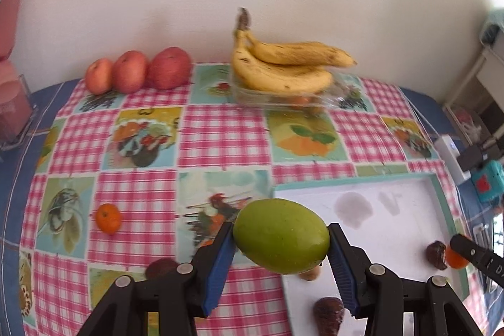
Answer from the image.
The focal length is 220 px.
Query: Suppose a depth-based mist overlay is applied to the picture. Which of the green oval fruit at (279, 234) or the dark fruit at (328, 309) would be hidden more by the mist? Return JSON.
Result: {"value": "the dark fruit"}
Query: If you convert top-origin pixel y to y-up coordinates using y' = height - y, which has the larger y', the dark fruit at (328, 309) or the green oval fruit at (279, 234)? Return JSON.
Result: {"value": "the green oval fruit"}
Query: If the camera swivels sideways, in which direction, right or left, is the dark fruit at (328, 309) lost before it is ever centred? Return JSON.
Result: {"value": "left"}
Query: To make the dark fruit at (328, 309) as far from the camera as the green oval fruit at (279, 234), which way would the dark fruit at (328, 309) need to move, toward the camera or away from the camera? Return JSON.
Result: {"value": "toward the camera"}
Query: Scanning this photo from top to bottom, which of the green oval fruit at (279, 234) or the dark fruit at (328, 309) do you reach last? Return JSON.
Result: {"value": "the dark fruit"}
